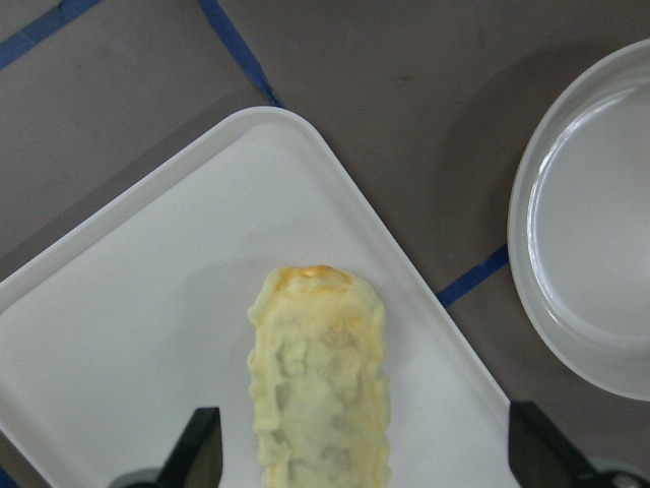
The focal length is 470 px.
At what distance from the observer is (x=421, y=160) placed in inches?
10.16

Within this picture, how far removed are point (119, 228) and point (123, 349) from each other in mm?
64

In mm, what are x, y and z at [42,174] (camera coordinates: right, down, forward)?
(-144, -35, 239)

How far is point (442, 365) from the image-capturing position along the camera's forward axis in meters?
0.266

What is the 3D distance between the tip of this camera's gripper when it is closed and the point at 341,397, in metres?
0.063

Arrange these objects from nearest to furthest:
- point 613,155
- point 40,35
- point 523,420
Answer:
point 523,420 → point 40,35 → point 613,155

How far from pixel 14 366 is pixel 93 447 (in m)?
0.059

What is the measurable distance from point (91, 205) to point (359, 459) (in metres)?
0.184

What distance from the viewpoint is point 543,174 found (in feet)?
0.834

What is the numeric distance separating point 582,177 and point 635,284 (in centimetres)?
6.9

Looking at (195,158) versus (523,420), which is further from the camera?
(195,158)

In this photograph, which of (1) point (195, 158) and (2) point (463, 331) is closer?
(1) point (195, 158)

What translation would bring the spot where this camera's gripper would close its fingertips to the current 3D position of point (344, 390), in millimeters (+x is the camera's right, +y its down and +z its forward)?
(-3, 11, 62)

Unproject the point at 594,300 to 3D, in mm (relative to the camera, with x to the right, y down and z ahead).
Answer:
(151, 32, 266)

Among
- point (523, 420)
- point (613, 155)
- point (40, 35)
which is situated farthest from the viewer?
point (613, 155)

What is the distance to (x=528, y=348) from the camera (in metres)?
0.273

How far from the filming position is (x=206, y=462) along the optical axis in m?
0.127

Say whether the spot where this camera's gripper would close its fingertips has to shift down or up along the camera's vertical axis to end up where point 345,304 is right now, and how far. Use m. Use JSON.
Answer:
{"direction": "up", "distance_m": 0.029}

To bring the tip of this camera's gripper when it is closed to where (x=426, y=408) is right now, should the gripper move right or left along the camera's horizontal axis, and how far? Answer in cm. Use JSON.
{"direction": "right", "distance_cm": 4.4}

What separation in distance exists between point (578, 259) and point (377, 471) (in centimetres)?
15.8

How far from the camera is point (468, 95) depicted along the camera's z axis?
0.846ft

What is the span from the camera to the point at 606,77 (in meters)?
0.245

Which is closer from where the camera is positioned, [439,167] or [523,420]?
[523,420]

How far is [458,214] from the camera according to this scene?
0.862 feet

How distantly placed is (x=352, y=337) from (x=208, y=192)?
0.105 meters

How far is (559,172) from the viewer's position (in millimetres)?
257

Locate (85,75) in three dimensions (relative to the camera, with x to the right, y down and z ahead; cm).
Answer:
(-12.1, -8.5, 23.7)
